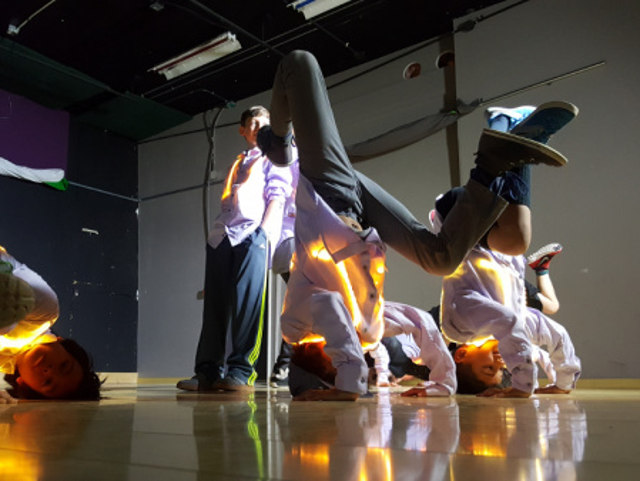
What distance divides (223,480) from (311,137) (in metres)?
1.65

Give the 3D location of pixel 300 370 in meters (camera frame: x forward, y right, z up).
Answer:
(2.20, -0.07, -0.44)

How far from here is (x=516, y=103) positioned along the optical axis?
494 cm

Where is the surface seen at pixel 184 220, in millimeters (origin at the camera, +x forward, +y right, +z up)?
(7195, -1523, 224)

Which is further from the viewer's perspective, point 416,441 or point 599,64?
point 599,64

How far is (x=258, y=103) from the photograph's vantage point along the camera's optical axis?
671 cm

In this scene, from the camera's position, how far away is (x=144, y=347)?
723 centimetres

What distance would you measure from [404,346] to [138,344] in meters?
4.13

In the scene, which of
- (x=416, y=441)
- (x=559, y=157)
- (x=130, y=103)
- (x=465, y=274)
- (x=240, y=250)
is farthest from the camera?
(x=130, y=103)

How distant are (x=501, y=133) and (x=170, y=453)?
4.67 feet

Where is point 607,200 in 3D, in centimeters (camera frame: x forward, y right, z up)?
(451, 197, 27)

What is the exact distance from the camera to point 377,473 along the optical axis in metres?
0.45

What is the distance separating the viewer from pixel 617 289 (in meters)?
4.38

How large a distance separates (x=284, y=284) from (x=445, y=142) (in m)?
1.79

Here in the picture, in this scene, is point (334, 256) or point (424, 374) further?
point (424, 374)

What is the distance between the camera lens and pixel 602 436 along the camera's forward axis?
2.41 feet

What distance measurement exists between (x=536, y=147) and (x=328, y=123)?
0.63 metres

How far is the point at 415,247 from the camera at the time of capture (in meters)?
2.14

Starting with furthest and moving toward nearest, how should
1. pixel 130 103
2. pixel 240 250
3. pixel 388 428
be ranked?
pixel 130 103
pixel 240 250
pixel 388 428

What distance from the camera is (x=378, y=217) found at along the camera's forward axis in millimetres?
2271

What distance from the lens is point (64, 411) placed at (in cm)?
136

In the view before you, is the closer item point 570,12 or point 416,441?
point 416,441

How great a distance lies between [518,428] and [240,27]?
512cm
